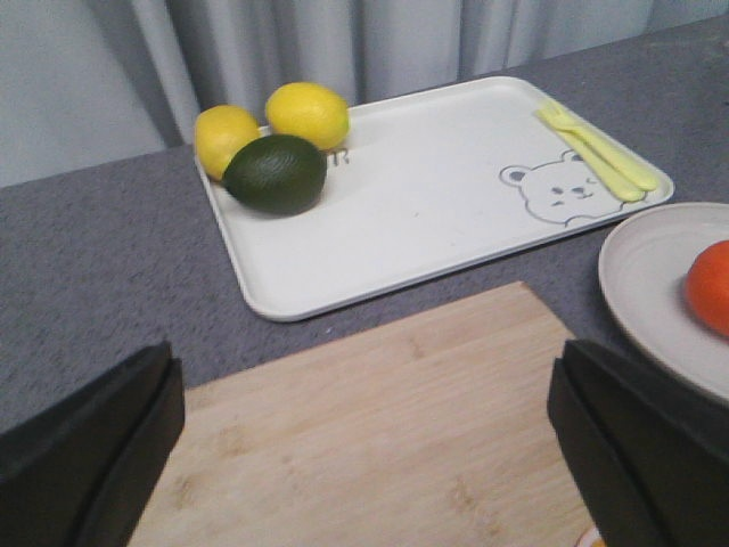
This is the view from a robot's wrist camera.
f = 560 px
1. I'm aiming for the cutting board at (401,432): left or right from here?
right
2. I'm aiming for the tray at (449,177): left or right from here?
right
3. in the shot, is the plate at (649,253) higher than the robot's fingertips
yes
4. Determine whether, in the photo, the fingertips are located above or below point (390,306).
below
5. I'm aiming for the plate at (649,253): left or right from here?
right
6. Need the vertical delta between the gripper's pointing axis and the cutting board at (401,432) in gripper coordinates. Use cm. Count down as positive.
12.9
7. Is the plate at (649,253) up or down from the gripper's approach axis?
down
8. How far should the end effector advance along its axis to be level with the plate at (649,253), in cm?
29.7
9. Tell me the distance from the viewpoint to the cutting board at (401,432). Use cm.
30.8
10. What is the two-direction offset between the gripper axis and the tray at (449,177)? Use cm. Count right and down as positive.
8.1, 4.2
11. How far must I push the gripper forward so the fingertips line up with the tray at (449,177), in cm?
39.4
